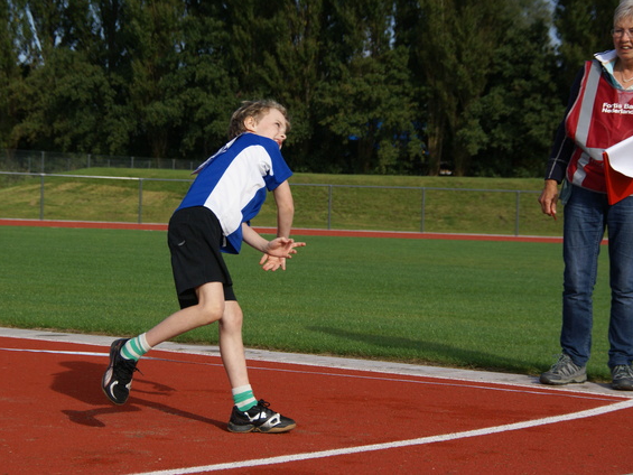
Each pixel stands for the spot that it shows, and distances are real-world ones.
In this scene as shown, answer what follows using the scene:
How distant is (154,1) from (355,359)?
5848 centimetres

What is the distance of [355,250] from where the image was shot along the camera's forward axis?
74.3ft

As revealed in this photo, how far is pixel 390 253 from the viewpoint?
21837 mm

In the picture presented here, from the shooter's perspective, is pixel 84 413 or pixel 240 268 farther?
pixel 240 268

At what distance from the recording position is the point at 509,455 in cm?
437

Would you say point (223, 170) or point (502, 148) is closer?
point (223, 170)

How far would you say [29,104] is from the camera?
6477 cm

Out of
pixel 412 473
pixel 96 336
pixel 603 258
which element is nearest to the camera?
pixel 412 473

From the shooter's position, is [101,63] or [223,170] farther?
[101,63]

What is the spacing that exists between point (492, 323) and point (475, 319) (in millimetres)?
280

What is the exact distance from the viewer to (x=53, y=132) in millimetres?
66532

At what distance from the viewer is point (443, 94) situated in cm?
5612

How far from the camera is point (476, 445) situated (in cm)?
455

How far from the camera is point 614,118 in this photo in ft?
20.0

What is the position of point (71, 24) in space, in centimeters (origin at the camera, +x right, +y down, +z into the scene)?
(-1879, -1635, 6915)

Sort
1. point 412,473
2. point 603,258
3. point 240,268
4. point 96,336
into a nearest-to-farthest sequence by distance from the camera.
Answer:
point 412,473 → point 96,336 → point 240,268 → point 603,258

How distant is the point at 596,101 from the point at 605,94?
0.07m

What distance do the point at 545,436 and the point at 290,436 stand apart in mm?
1346

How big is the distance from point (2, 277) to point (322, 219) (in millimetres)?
24965

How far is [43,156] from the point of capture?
180 ft

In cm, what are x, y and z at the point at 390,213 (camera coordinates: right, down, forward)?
(312, -102, 3817)

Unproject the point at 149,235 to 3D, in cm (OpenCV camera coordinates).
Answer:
(-491, -5, 2659)

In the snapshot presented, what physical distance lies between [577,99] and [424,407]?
2.42 m
